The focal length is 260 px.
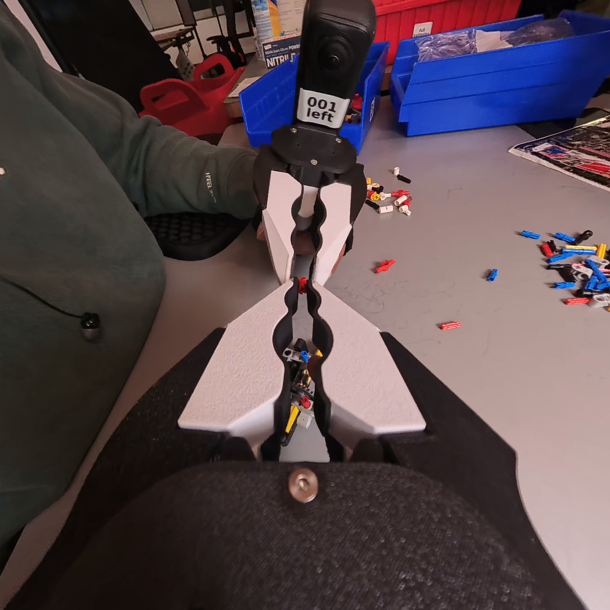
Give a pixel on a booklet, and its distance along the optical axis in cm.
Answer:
[567, 155], 35.3 cm

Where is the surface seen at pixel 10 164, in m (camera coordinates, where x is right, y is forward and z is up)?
(-0.216, 0.187, 0.102)

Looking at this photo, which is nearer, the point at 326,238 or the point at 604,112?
the point at 326,238

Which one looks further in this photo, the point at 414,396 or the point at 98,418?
the point at 98,418

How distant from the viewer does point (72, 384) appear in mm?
190

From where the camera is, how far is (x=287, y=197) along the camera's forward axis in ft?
0.62

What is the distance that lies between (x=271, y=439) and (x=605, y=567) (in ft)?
0.60

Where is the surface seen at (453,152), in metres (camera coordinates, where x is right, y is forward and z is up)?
(0.236, 0.406, 0.242)

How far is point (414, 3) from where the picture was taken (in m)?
0.55

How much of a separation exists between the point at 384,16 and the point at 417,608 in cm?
88.6

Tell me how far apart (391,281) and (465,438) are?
8.34 inches

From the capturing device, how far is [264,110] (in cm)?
49.2

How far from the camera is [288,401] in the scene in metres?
0.08

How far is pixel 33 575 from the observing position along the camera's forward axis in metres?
0.04

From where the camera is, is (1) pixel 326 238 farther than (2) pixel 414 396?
Yes

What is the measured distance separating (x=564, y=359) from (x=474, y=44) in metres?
0.61

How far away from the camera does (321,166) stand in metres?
0.21

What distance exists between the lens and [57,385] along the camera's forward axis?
0.594 feet
